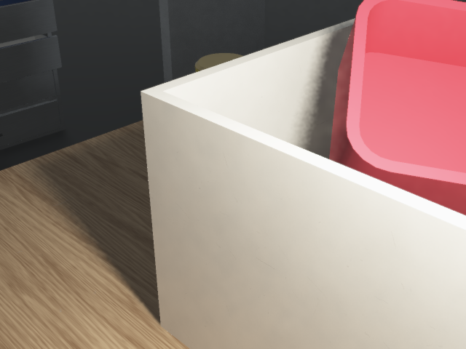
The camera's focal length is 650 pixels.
Comparing point 266,49 with point 365,311, the object at greater depth is point 266,49.
Seen from the camera, point 13,315 lies at a depth of 58 cm.
Given point 245,46 and point 151,85, the farther one from the lens is point 151,85.
Point 194,340 appears at a camera distance of 54 cm.
Along the camera's viewing axis, point 274,130 is 57 cm out.
Point 365,311 and point 13,315 are 35 cm apart.
The segment joining point 245,46 and point 194,340 has a length of 215 cm.
The estimated distance from point 151,85 to point 274,130 is 286 cm.
